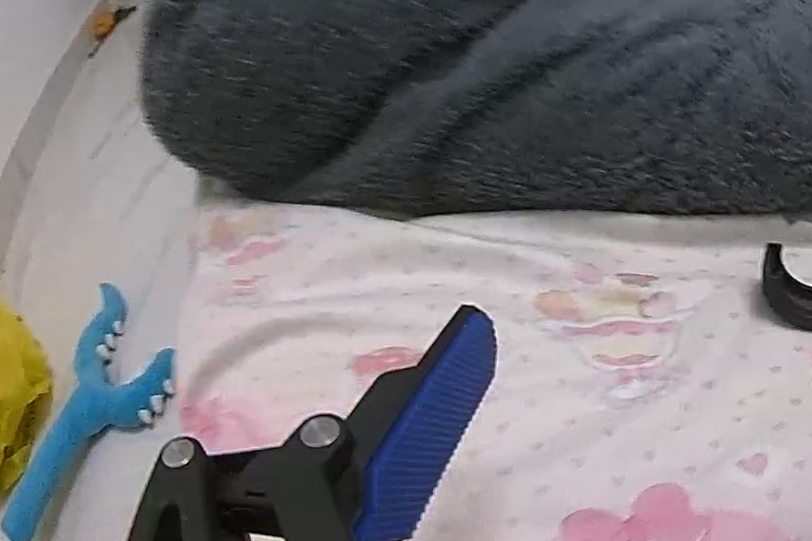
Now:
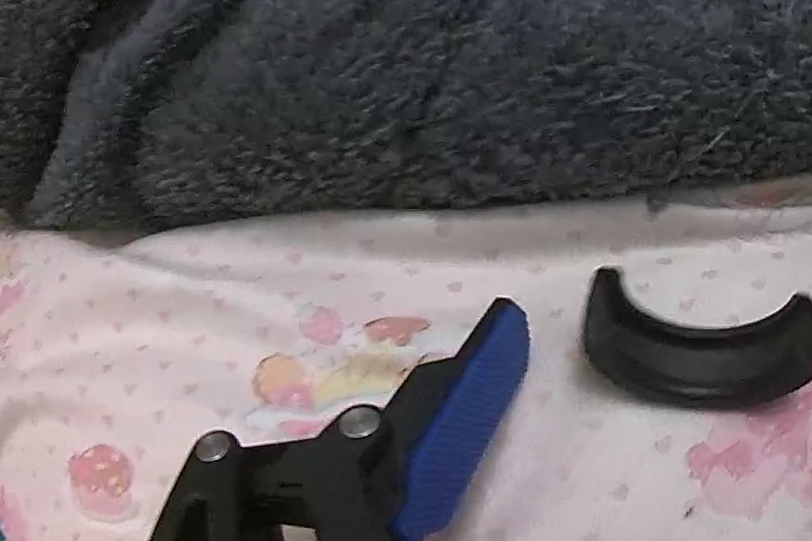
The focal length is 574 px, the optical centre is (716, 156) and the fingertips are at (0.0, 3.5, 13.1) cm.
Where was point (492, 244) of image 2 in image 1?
[691, 236]
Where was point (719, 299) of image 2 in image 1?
out of view
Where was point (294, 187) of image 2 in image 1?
[572, 190]
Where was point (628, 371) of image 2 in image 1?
[782, 304]
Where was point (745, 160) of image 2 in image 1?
out of view
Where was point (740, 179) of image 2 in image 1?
out of view
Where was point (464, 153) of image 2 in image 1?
[687, 177]
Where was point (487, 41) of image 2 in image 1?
[707, 114]
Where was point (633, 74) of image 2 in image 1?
[787, 139]
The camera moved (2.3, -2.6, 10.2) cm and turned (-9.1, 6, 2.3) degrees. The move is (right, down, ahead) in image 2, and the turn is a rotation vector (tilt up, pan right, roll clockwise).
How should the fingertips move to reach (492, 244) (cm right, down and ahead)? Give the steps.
Match in image 1: (691, 236)
Lens distortion: too large to triangulate
Estimated depth ~ 13.6 cm
Right of the camera ~ -5.6 cm
Down from the camera ~ 2.2 cm
Offset = (right, down, depth) - fingertips = (-5.6, 2.2, 13.6) - (0.0, 3.5, 13.1) = (-5.6, -1.3, 0.5) cm
If I closed now, would that point be between the fingertips? no
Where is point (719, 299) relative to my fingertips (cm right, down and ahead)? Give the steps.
Match in image 1: out of view, so can't triangulate
Estimated depth ~ 14.4 cm
Right of the camera = (x - centre x) * depth / focal length = (719 - 716) * 14.4 / 574 = 0.1 cm
Down from the camera = (y - centre y) * depth / focal length = (299 - 156) * 14.4 / 574 = 3.6 cm
Offset = (right, down, depth) - fingertips = (0.1, 3.6, 14.4) - (0.0, 3.5, 13.1) = (0.1, 0.1, 1.3) cm
If I closed now, would that point be between the fingertips? maybe
